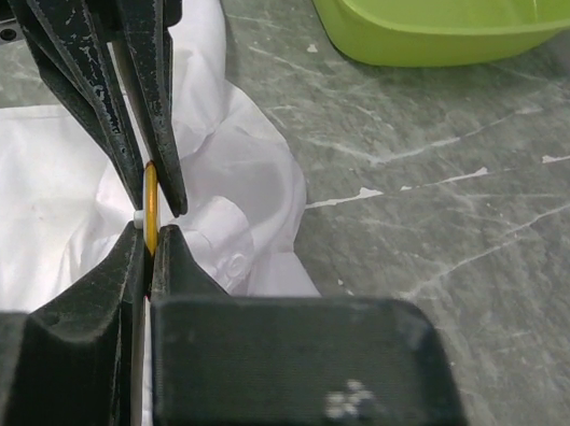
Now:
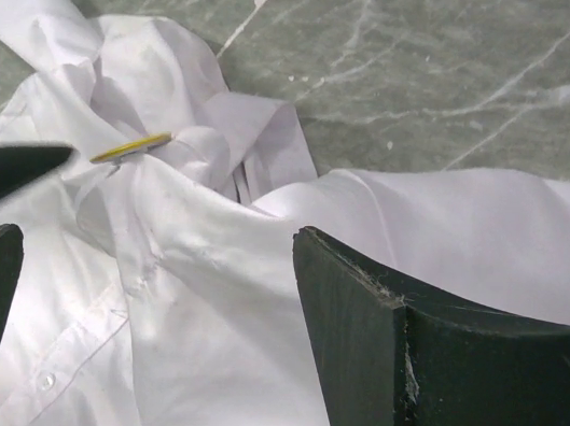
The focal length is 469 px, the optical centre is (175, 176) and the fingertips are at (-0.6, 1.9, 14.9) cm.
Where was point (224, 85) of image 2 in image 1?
[293, 245]
